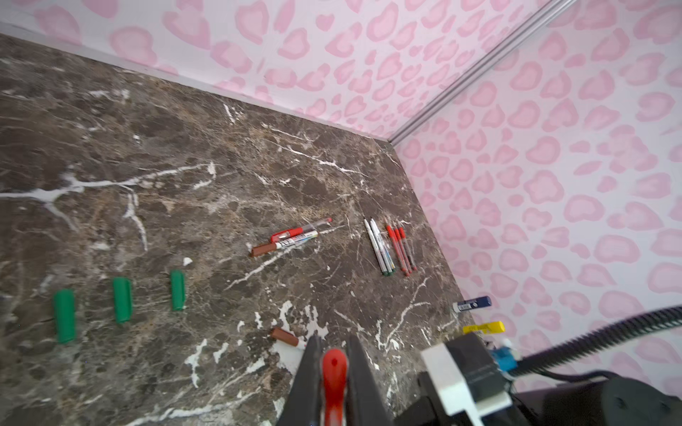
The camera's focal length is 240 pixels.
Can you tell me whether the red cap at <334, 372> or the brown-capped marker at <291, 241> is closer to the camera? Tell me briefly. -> That would be the red cap.
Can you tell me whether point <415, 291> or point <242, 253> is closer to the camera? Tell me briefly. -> That would be point <242, 253>.
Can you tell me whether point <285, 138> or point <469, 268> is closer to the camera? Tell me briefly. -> That would be point <285, 138>.
